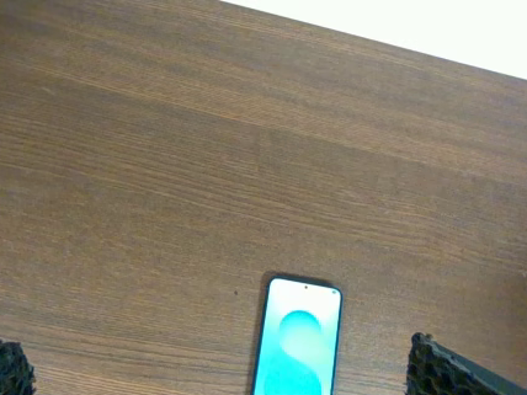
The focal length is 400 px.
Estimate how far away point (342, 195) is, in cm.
43.2
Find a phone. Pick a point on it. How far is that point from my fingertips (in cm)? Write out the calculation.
Where the fingertips would meet: pixel (217, 363), depth: about 9.5 cm
Phone: pixel (301, 321), depth: about 38.6 cm
Ahead = object depth - fingertip depth = 38.6 - 9.5 = 29.1 cm
Right of the fingertips: about 7.8 cm
Down from the fingertips: about 6.3 cm
Total distance = sqrt(ahead^2 + right^2 + down^2) = sqrt(29.1^2 + 7.8^2 + 6.3^2) = 30.8 cm
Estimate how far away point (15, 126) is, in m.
0.405
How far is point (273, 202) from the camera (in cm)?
42.0
